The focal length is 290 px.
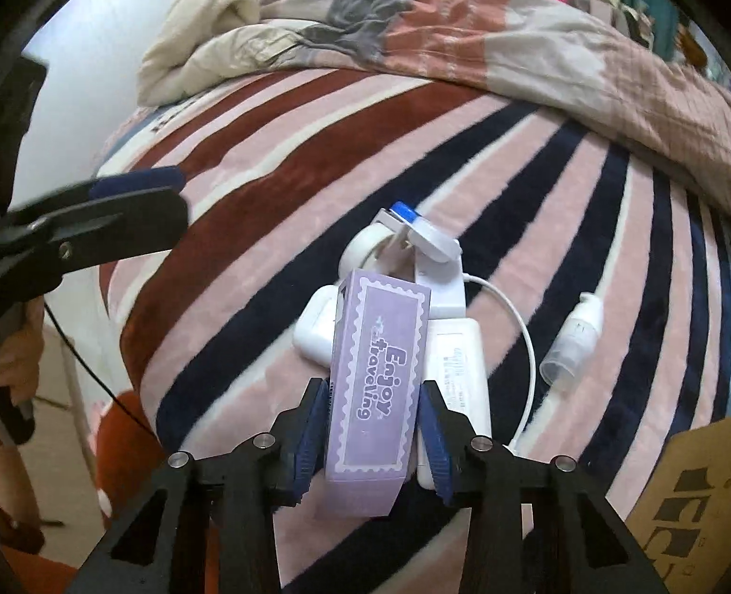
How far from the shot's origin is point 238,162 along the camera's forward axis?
248 mm

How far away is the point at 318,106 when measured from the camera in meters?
0.286

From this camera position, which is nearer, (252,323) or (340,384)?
(340,384)

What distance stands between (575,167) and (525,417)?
0.241 meters

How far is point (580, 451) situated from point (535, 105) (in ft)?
1.271

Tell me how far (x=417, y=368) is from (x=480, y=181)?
163 millimetres

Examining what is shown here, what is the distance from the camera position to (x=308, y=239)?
0.187m

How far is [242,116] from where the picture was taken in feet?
1.000

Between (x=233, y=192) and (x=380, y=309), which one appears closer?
(x=380, y=309)

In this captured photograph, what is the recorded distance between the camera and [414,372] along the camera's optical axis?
11.3cm

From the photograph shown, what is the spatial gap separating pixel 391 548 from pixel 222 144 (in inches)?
15.30

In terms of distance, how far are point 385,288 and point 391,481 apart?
7.9 cm

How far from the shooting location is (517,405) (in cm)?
12.6

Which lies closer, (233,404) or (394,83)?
(233,404)

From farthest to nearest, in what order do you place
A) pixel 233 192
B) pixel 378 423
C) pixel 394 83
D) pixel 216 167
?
pixel 394 83 > pixel 216 167 > pixel 233 192 > pixel 378 423

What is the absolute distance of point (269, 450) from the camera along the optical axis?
0.232ft

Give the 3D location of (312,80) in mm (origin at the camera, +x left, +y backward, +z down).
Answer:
(78, -339, -322)

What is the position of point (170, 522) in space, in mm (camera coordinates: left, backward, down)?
(45, -40, 51)

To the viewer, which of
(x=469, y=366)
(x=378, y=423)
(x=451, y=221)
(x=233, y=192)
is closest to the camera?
(x=378, y=423)

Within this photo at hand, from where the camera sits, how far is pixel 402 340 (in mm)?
115

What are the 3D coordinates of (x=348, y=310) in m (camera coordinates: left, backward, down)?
(0.007, -0.112, 0.005)

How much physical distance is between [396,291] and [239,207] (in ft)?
0.534

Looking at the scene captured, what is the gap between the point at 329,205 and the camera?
20.0 centimetres
